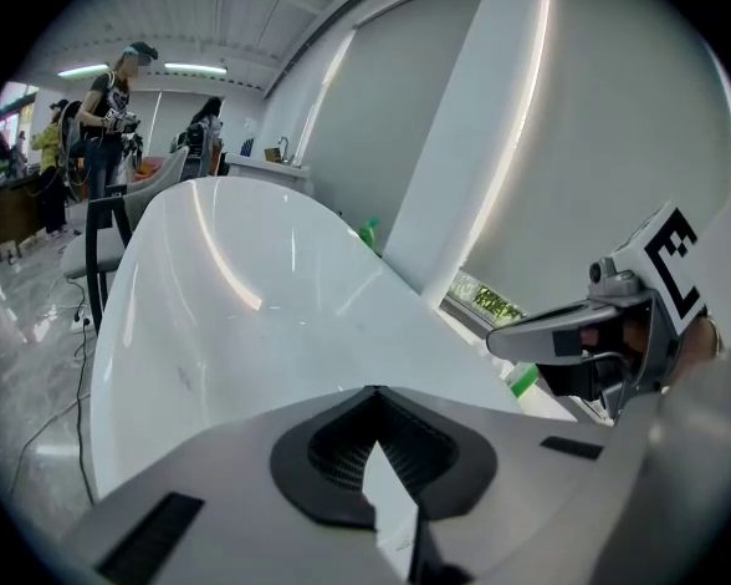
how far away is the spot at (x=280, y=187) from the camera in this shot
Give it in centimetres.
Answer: 78.2 cm
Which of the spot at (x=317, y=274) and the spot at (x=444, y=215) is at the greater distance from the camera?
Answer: the spot at (x=317, y=274)
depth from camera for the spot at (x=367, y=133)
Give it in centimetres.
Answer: 88.7 cm
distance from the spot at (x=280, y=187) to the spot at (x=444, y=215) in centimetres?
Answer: 74.9 cm
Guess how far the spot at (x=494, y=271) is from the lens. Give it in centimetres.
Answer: 51.4 cm
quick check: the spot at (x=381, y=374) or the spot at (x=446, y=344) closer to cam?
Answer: the spot at (x=446, y=344)
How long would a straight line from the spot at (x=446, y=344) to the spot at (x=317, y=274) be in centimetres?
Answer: 56.8 cm
